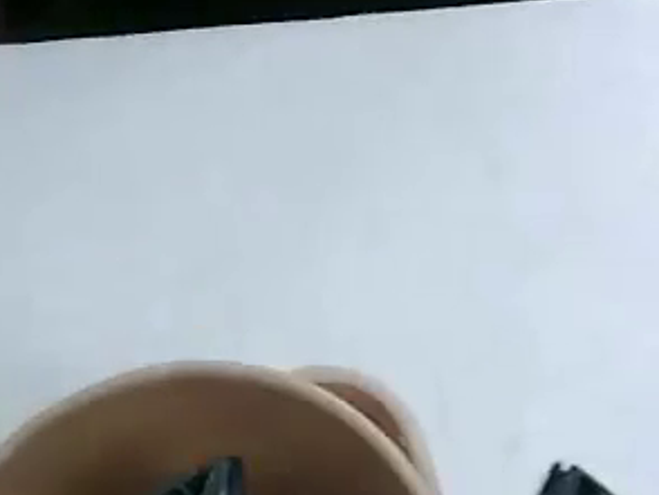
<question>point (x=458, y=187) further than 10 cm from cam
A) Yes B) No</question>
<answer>A)</answer>
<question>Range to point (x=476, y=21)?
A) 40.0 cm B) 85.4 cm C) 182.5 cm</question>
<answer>A)</answer>
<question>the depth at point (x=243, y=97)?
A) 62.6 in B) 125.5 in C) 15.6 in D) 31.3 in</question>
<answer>C)</answer>
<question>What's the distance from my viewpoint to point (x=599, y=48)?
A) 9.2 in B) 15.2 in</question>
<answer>B)</answer>
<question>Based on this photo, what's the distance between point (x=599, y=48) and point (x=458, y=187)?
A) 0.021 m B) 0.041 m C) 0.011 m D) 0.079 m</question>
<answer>D)</answer>
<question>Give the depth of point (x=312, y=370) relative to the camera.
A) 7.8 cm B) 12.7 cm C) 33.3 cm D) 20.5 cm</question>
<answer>C)</answer>
